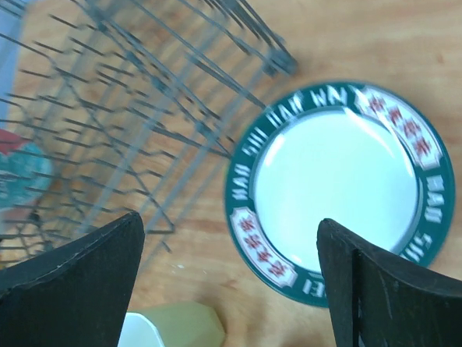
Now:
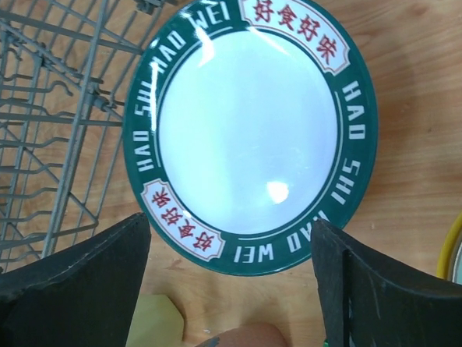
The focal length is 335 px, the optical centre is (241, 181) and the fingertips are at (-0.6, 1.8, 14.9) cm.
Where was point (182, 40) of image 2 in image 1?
[301, 108]
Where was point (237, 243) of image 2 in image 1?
[306, 277]
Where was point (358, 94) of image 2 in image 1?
[441, 188]
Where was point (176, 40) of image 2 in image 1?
[295, 106]
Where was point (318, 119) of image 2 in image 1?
[400, 198]
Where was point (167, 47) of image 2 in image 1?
[286, 108]
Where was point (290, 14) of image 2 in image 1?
[398, 114]
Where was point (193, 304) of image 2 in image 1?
[237, 322]
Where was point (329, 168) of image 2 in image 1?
[403, 236]
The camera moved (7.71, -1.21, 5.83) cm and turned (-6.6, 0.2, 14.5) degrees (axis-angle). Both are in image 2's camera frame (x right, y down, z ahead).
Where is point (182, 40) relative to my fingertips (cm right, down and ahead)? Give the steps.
Match in image 1: (301, 108)
Lens distortion: small
Corrected for the turn = (301, 108) rotated by (6.6, -0.2, -14.5) degrees = (276, 54)
Parallax in x = 276 − 182 = 94 px
Pixels from centre = 276 − 241 = 35 px
Depth = (focal length × move right − pixels from centre × move ahead) / parallax = (335 × 7.71 − 35 × 5.83) / 94 = (2582.85 − 204.05) / 94 = 2378.8 / 94 = 25.3 cm
Right of the camera = (x − centre x) × depth / focal length = (182 − 241) × 25.3 / 335 = -4.5 cm
Down from the camera = (y − centre y) × depth / focal length = (40 − 181) × 25.3 / 335 = -10.6 cm
From the fingertips = (right, down, depth) − fingertips = (-4.5, -10.6, 25.3) − (-0.6, 1.8, 14.9) = (-3.9, -12.4, 10.4) cm
Would closing now pinch that exact spot? no
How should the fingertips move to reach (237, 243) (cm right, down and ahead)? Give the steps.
Match in image 1: (306, 277)
Lens distortion: small
Corrected for the turn = (306, 277) rotated by (6.6, -0.2, -14.5) degrees = (320, 218)
Parallax in x = 320 − 237 = 83 px
Pixels from centre = 320 − 241 = 79 px
Depth = (focal length × move right − pixels from centre × move ahead) / parallax = (335 × 7.71 − 79 × 5.83) / 83 = (2582.85 − 460.57) / 83 = 2122.28 / 83 = 25.6 cm
Right of the camera = (x − centre x) × depth / focal length = (237 − 241) × 25.6 / 335 = -0.3 cm
Down from the camera = (y − centre y) × depth / focal length = (243 − 181) × 25.6 / 335 = 4.7 cm
From the fingertips = (right, down, depth) − fingertips = (-0.3, 4.7, 25.6) − (-0.6, 1.8, 14.9) = (0.3, 2.9, 10.7) cm
Would closing now pinch that exact spot? no
